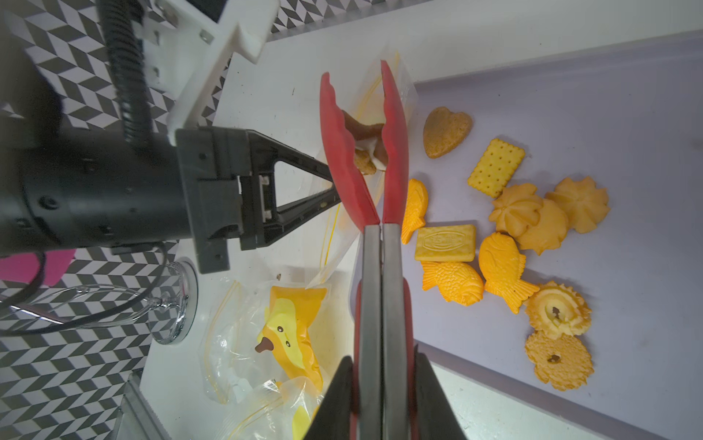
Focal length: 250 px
what depth is the surface at (182, 319) at
In mm, please. 444 mm
What's the z-distance of the surface at (653, 197) from the camera (mm)? 181 mm
Tell me by how much the surface at (616, 354) is farther from the camera than the surface at (395, 367). In mm, please. 104 mm
Given the surface at (264, 314) and the surface at (535, 28), return the one closer to the camera. The surface at (535, 28)
Let me know the depth of the surface at (590, 203). In mm, please. 192 mm
Q: distance between the surface at (264, 314) and the surface at (535, 28) (mm)? 422 mm
